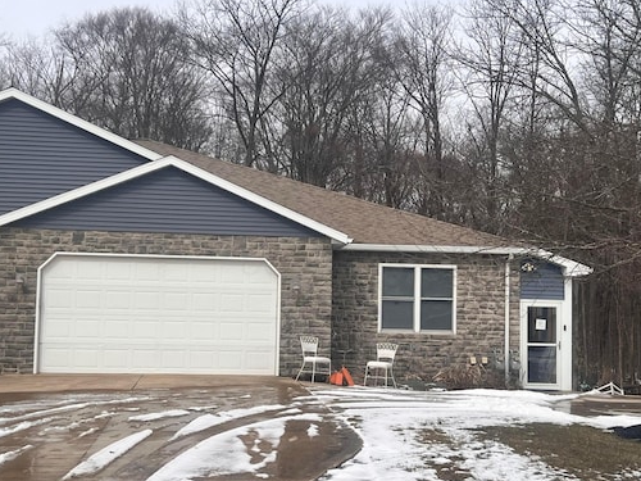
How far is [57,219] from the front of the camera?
49.6 ft

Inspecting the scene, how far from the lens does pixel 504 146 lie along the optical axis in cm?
1397

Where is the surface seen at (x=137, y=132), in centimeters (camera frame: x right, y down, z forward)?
(-849, -500, 3603)

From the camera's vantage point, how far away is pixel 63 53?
39337 millimetres

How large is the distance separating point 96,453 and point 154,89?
31.8 meters

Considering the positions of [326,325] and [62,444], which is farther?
[326,325]

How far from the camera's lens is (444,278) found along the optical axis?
16.9 metres

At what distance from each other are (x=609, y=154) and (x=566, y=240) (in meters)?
1.43

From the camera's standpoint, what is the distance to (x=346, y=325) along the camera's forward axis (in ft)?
54.5

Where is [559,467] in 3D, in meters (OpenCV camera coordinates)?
(2.34, 2.22, 7.49)

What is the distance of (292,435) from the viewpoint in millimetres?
8892

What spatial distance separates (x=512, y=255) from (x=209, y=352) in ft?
22.2

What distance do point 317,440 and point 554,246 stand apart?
3.73 m

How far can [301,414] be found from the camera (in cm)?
1047

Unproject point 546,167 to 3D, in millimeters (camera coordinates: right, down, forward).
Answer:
(2833, -914, 9678)

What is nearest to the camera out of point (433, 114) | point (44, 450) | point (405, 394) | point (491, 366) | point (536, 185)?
point (44, 450)

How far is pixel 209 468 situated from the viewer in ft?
23.2

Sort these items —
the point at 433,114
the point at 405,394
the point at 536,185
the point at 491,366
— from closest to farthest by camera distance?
the point at 536,185 → the point at 405,394 → the point at 491,366 → the point at 433,114

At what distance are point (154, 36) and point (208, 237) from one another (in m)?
26.6

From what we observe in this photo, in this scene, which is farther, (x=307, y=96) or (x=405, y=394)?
(x=307, y=96)

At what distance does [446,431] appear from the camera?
934 cm

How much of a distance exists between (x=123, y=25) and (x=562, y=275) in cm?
3061

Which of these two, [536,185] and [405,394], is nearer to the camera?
[536,185]
